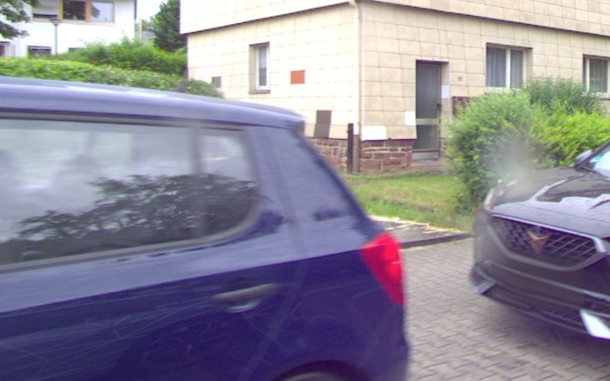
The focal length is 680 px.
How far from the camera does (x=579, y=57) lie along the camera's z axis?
1619 centimetres

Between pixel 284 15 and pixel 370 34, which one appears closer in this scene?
pixel 370 34

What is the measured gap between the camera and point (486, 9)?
46.0ft

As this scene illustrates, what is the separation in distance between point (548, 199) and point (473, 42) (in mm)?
10634

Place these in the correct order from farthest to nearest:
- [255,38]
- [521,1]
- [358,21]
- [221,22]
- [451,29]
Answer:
[221,22] → [255,38] → [521,1] → [451,29] → [358,21]

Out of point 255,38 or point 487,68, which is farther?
point 255,38

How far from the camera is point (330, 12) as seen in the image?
13.4 m

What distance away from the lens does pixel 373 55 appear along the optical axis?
1272 centimetres

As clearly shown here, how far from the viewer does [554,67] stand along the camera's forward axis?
15.7 m

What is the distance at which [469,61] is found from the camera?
1409 centimetres

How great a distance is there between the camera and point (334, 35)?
1336cm

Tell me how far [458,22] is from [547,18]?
294cm

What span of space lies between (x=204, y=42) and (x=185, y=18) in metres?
1.08

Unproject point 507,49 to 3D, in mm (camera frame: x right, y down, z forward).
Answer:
(4685, -3133, 15141)

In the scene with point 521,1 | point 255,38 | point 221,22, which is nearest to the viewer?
point 521,1

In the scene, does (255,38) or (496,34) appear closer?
(496,34)

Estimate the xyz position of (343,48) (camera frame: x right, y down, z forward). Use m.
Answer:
(0.77, -2.65, 13.17)

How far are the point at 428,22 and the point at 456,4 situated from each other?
30.6 inches

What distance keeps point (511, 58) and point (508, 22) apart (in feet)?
2.83

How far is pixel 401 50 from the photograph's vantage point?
13.0 meters

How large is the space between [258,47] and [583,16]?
8093mm

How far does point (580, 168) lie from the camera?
202 inches

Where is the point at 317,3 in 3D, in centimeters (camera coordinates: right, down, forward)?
(27, -360, 1356)
